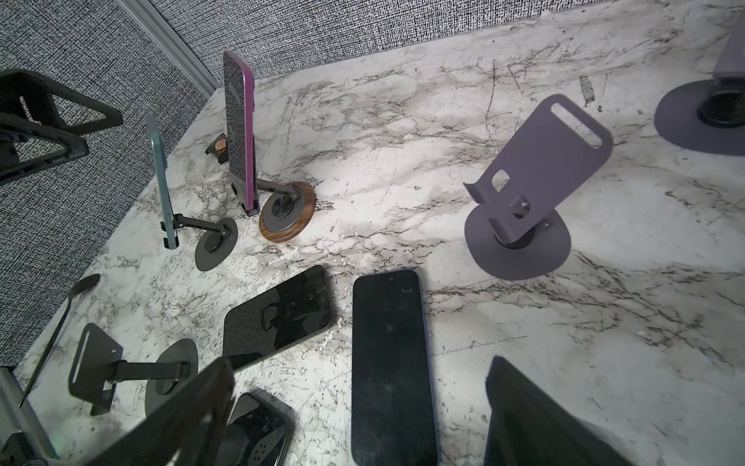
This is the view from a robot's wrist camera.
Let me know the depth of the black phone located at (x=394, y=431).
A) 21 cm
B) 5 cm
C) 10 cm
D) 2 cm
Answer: A)
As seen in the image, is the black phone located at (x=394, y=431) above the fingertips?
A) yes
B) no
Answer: B)
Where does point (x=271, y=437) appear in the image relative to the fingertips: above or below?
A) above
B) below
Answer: B)
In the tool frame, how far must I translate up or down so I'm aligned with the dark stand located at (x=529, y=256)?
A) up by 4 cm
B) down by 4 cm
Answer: B)
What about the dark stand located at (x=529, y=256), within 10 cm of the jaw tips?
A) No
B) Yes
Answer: A)
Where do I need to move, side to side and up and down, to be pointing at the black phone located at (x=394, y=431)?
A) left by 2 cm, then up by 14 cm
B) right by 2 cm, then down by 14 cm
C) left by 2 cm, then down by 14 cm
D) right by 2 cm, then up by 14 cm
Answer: B)
